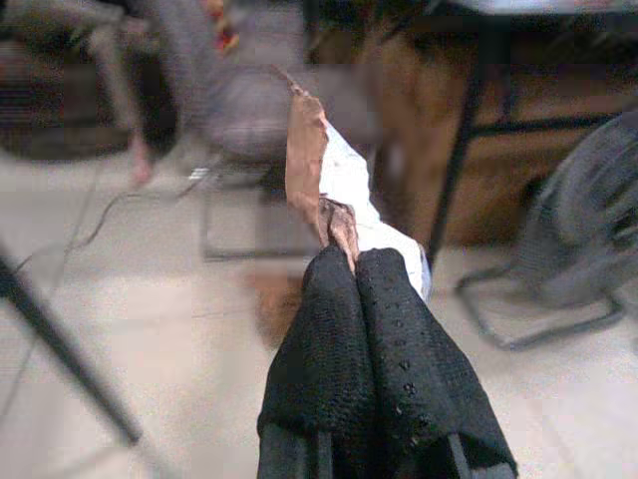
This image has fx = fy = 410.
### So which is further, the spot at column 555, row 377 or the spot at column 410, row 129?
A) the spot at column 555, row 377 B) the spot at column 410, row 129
B

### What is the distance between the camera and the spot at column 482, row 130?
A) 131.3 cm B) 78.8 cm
B

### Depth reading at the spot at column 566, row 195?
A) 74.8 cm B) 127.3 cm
A

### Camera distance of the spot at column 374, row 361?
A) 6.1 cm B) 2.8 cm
A

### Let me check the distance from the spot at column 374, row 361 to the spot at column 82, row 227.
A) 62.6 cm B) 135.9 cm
B

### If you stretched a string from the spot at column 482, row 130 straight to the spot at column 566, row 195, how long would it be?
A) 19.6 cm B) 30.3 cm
A

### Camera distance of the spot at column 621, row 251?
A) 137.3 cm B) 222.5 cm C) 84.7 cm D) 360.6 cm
C

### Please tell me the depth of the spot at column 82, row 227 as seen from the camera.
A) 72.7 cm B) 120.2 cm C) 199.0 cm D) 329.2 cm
B

